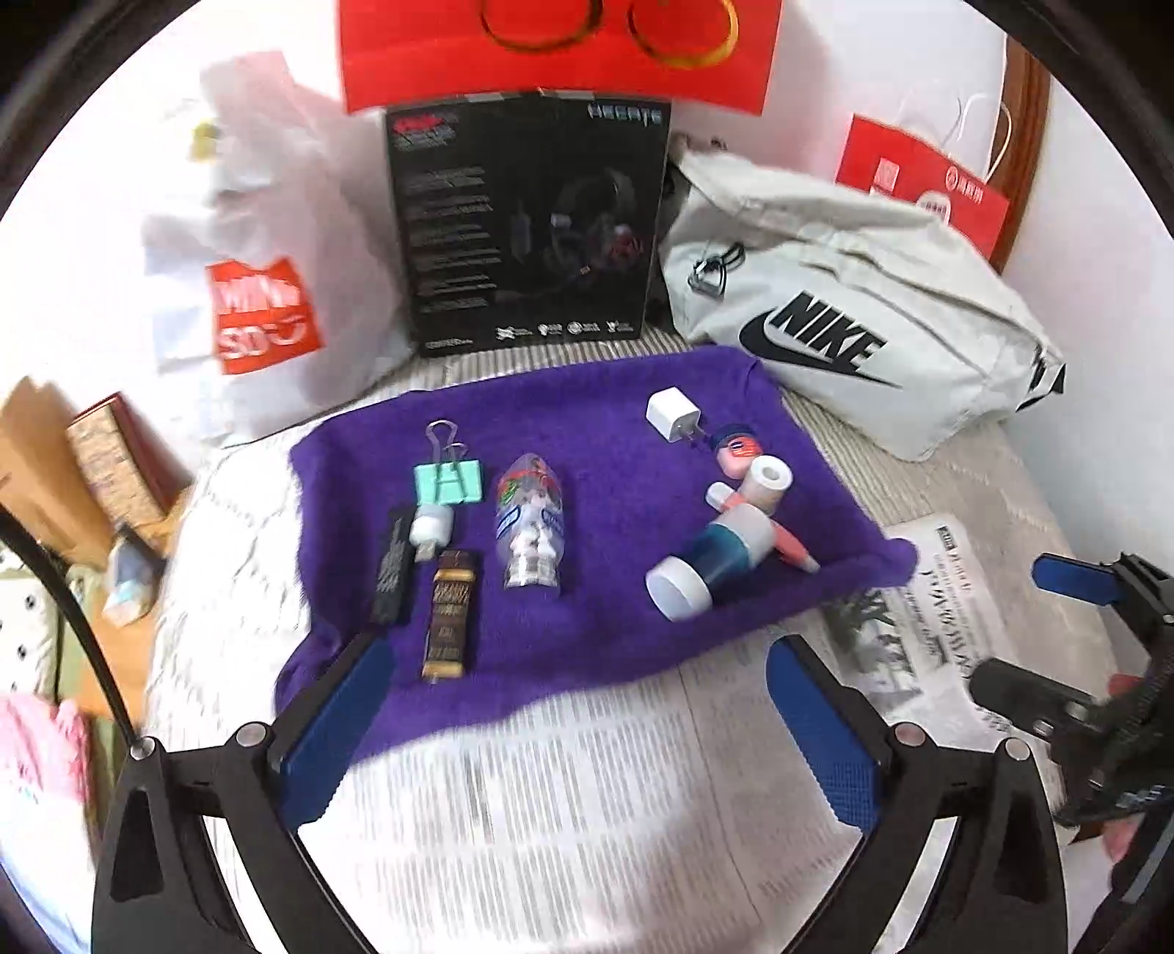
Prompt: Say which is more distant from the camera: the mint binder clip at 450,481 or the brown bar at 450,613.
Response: Of the two, the mint binder clip at 450,481 and the brown bar at 450,613, the farther is the mint binder clip.

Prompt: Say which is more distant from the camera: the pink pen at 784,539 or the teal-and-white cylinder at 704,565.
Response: Of the two, the pink pen at 784,539 and the teal-and-white cylinder at 704,565, the farther is the pink pen.

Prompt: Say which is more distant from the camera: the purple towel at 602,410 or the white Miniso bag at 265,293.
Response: Of the two, the purple towel at 602,410 and the white Miniso bag at 265,293, the farther is the purple towel.

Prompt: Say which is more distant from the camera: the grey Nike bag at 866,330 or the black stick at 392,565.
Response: Of the two, the grey Nike bag at 866,330 and the black stick at 392,565, the farther is the grey Nike bag.

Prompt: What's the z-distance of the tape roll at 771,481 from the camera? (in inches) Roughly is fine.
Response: The tape roll at 771,481 sits 11 inches from the camera.

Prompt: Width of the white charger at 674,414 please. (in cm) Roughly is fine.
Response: The physical width of the white charger at 674,414 comes out to 4 centimetres.

